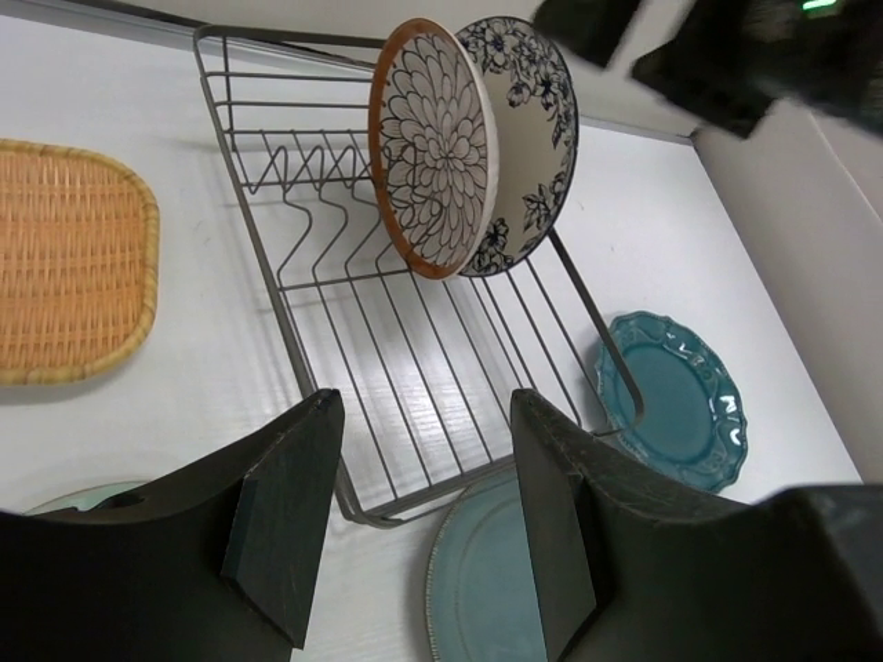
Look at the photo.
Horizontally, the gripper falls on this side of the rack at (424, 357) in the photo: right
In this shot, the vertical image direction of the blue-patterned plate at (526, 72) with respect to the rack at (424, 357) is up.
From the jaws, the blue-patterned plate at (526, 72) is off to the right as seen in the photo.
